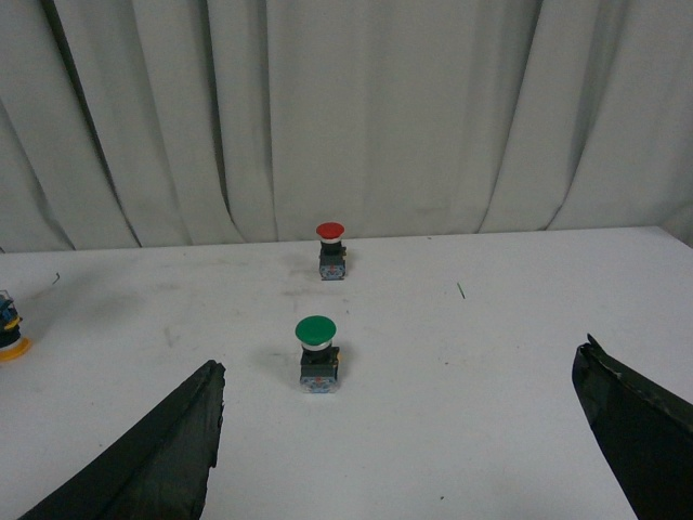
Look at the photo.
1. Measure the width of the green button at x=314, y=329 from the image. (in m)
0.036
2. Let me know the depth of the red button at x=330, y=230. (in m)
0.583
